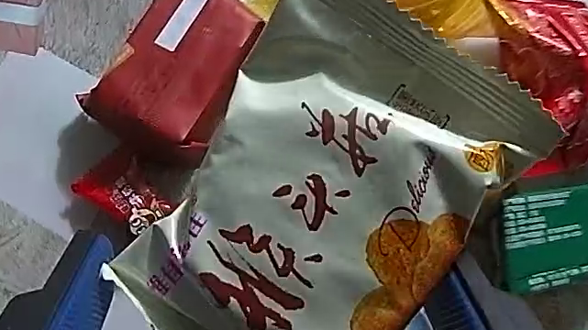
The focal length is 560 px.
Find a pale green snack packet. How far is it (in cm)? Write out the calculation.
Location: (358, 153)
Edge pixels: (218, 130), (439, 278)
Span in the image = sqrt((439 - 218)^2 + (278 - 130)^2) = 266 px
True span ≈ 5.0 cm
Depth = focal length * true span / span in the image = 560 * 5.0 / 266 = 10.5 cm
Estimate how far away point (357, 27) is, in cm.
11.0
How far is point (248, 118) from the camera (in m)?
0.108
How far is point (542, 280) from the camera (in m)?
0.193
